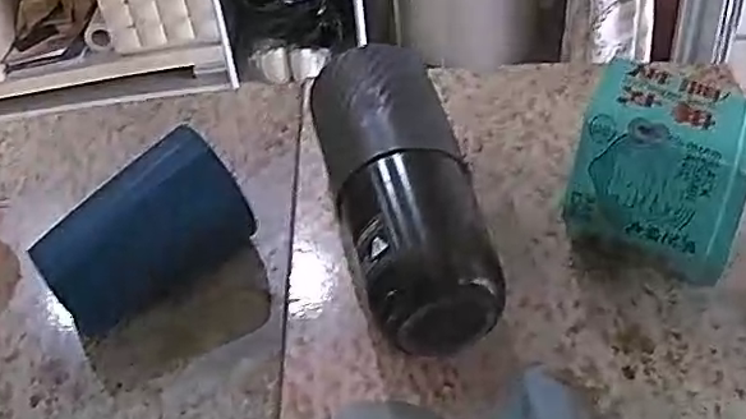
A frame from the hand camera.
Input: Tapping the black cylinder near (423,254) on its right side as the camera sees it: will that move the black cylinder near (423,254) away from the dark blue cup?
Output: no
Input: Splitting the picture with one vertical line so the black cylinder near (423,254) and the dark blue cup land on different sides, which side gets the black cylinder near (423,254): left or right?
Output: right
